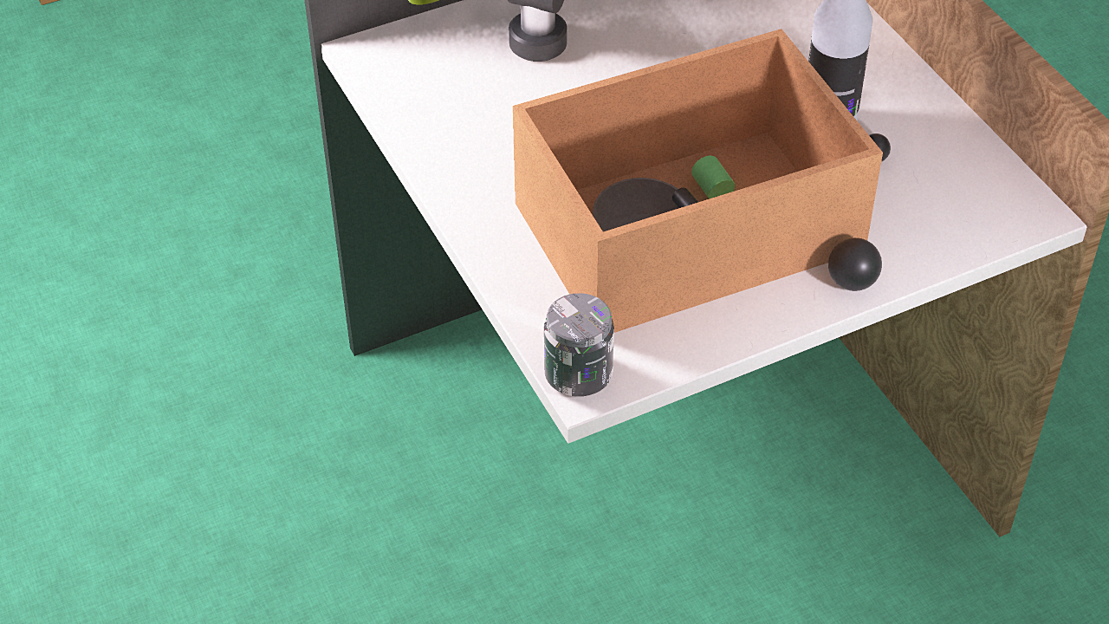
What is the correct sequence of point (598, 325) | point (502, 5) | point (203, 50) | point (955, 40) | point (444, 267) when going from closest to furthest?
point (598, 325) < point (955, 40) < point (502, 5) < point (444, 267) < point (203, 50)

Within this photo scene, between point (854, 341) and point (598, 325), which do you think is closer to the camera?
point (598, 325)

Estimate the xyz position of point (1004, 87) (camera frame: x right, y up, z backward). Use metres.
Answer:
(0.602, 0.299, -2.433)

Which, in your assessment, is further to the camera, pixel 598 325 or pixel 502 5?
pixel 502 5

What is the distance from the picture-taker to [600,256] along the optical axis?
213.2 centimetres

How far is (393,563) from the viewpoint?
9.291ft

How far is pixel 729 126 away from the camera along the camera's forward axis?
8.029ft

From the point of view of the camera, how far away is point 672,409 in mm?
3039

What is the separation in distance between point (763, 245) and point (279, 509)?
1038 mm

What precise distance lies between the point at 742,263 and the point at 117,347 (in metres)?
1.331

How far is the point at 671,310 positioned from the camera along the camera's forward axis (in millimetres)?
2260

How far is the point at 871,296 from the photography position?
228.3cm

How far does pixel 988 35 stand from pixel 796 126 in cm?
29.0

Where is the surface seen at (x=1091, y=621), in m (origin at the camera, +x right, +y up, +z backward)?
(0.813, -0.469, -2.756)

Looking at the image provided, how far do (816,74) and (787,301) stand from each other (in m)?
0.294

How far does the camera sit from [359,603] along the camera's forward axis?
2.783m

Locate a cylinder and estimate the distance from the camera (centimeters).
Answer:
(712, 177), 237.3 centimeters

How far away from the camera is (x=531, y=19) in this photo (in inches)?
100.70
